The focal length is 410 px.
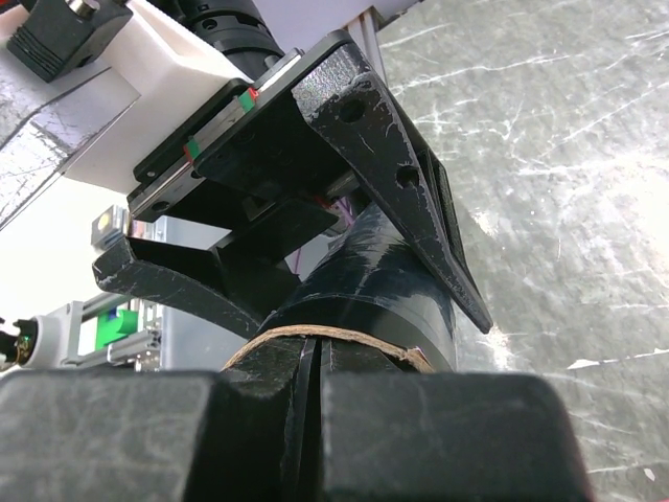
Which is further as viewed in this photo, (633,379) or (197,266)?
(633,379)

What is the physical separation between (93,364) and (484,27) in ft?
2.867

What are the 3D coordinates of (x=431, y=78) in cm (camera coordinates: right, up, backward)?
(11.4, 22.0, -52.8)

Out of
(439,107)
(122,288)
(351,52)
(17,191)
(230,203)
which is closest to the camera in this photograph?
(17,191)

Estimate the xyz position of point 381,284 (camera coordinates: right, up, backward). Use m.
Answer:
(0.012, -0.011, -0.127)

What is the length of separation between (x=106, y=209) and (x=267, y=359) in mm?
2678

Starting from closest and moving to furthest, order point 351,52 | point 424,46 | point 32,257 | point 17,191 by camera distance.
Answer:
point 17,191
point 351,52
point 424,46
point 32,257

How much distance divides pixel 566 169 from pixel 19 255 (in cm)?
244.6

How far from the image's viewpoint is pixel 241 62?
15.9 centimetres

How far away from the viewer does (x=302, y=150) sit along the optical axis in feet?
0.470

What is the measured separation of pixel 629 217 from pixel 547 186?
7.7 cm

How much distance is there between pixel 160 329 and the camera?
0.726 metres

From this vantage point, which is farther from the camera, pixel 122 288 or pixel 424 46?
pixel 424 46

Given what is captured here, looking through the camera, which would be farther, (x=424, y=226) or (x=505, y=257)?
(x=505, y=257)

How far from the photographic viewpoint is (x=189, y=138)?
4.97 inches

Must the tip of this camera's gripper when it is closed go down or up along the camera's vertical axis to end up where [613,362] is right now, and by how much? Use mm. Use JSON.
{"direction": "down", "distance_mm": 76}

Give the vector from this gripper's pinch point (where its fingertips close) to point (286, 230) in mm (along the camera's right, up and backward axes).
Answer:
(-20, 27, -41)

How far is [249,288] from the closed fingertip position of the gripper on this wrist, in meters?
0.043

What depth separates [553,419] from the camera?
31 mm

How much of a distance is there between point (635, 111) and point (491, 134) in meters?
0.132

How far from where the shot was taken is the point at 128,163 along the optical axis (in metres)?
0.128

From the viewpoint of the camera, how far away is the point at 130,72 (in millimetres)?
102

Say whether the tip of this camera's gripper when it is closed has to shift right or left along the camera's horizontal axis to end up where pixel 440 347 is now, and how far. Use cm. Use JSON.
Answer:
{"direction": "right", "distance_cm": 3.2}

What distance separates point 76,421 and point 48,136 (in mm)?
68

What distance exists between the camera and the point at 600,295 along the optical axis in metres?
0.358

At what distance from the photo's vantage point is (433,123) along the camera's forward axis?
19.97 inches

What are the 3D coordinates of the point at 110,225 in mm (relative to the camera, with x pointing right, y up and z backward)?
(-1219, 124, -2138)
